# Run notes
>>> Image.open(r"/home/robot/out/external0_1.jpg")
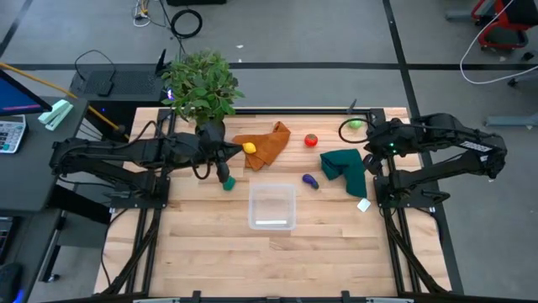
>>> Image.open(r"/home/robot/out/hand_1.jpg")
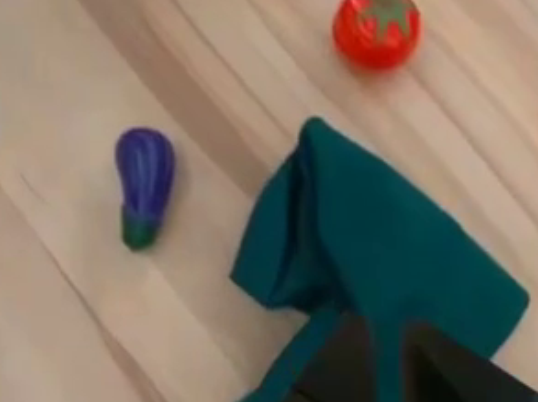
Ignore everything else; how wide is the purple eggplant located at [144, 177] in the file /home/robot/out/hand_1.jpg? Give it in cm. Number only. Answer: 3.0
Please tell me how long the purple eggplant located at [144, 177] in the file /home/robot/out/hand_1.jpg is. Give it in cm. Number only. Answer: 7.1
